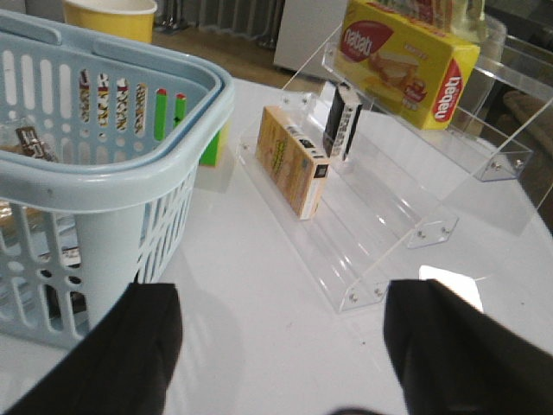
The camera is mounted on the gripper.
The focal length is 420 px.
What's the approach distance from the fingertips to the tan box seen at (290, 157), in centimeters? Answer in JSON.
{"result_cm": 41.6}
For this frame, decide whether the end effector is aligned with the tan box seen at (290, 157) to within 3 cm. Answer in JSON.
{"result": false}
